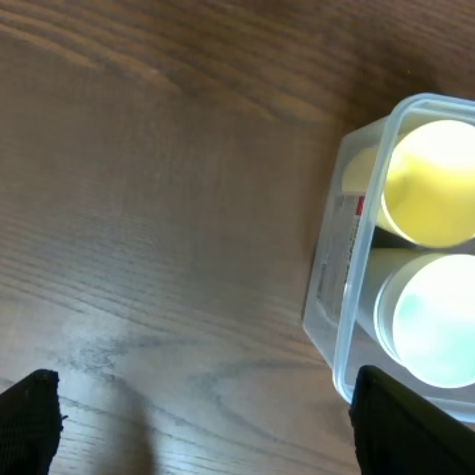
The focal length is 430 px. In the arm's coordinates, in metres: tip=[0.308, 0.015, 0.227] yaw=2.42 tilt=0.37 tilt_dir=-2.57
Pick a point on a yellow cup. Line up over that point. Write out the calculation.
Yellow cup: pixel (445, 182)
Going straight down, the gripper lands at: (164, 250)
Error right in the image: about 0.190 m
Error up in the image: about 0.052 m
Image right, in the arm's axes = (cos(yaw), sin(yaw)) = (cos(2.42), sin(2.42)) = (-0.751, 0.661)
Image up, in the arm's axes = (-sin(yaw), cos(yaw)) = (-0.661, -0.751)
Move = error right * image right + error up * image up = 0.190 * (-0.751, 0.661) + 0.052 * (-0.661, -0.751) = (-0.177, 0.087) m
Goal = tip + move = (0.308, 0.015) + (-0.177, 0.087) = (0.131, 0.102) m
Length of the move = sqrt((-0.177)^2 + 0.087^2) = 0.197 m
Lined up to begin with (within 0.02 m)? 0.197 >= 0.02, so no
